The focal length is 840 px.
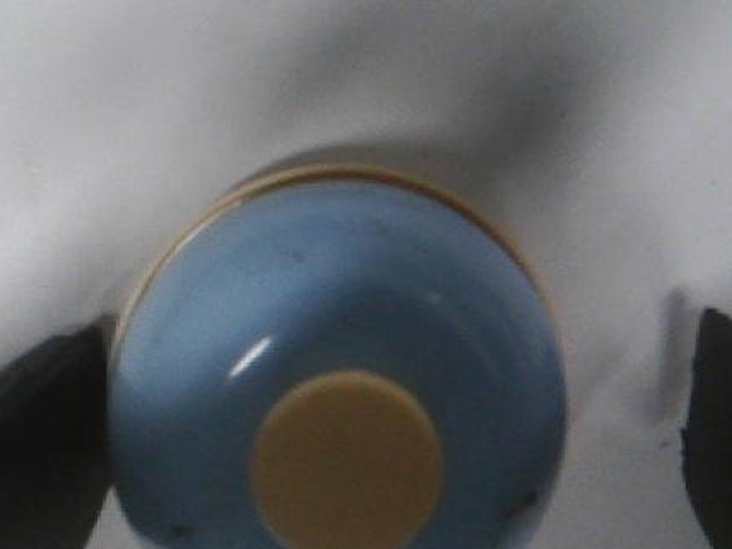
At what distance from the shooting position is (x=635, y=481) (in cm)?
12.9

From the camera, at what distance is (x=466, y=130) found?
0.405 ft

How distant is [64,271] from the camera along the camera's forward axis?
0.407ft

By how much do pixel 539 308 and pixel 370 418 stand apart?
0.089ft

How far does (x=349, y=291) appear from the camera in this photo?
0.09 meters

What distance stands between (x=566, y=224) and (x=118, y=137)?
6.7 cm

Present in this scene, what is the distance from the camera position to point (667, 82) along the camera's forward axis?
12.3 cm

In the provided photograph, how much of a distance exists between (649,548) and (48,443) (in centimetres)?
8.8

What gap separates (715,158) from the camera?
125mm

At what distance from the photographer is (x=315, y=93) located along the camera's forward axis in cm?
12.2

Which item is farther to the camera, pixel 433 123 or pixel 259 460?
pixel 433 123

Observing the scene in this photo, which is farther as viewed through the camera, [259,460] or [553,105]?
[553,105]

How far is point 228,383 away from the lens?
9.3 centimetres

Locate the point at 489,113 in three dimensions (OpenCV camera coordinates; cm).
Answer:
(1.9, -2.4, 12.3)

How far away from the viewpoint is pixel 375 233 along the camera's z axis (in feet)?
0.32

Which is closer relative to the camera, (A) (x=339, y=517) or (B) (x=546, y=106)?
(A) (x=339, y=517)

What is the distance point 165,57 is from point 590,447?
0.09 metres

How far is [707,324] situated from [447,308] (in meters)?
0.04

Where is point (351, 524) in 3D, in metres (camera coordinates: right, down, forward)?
(-0.001, 0.025, 0.089)

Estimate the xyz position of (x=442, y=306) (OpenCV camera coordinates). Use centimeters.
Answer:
(0.9, 0.4, 9.4)

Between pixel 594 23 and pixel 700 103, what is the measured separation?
0.066 ft
